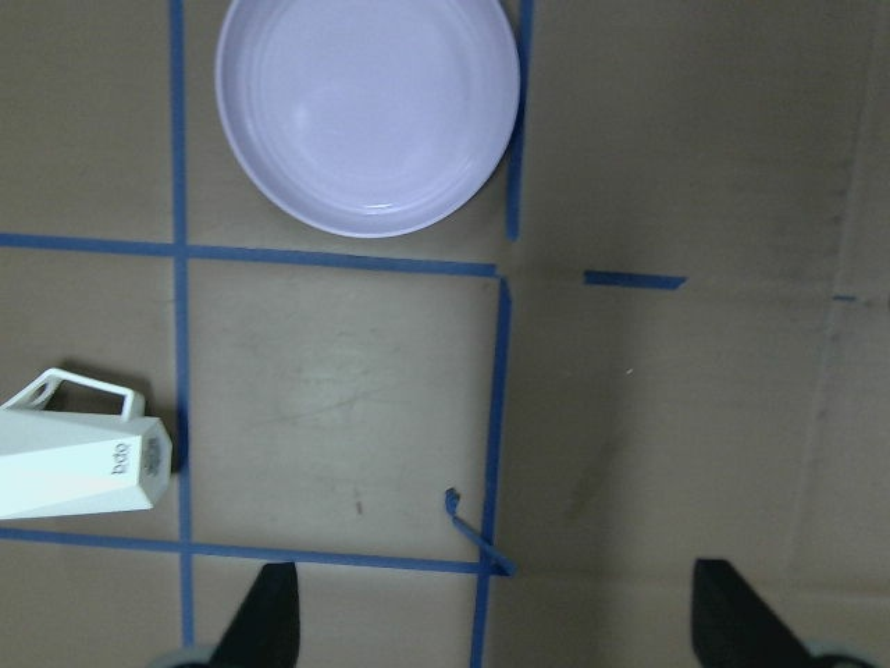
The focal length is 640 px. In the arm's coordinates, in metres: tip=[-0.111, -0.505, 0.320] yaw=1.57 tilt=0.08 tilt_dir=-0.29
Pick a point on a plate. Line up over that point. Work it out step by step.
Plate: at (369, 110)
Spot straight below the gripper: (475, 333)
Offset right in the picture: about -0.074 m
Offset up in the picture: about 0.159 m
Picture right, in the arm's axes = (cos(yaw), sin(yaw)) = (cos(1.57), sin(1.57)) = (0.001, 1.000)
Picture up, in the arm's axes = (-sin(yaw), cos(yaw)) = (-1.000, 0.001)
Move = offset right * picture right + offset up * picture up = -0.074 * (0.001, 1.000) + 0.159 * (-1.000, 0.001) = (-0.159, -0.074) m
Goal = tip + move = (-0.111, -0.505) + (-0.159, -0.074) = (-0.270, -0.579) m
Length of the move = sqrt((-0.159)^2 + (-0.074)^2) = 0.175 m
Lined up already (within 0.02 m)? 0.175 >= 0.02, so no
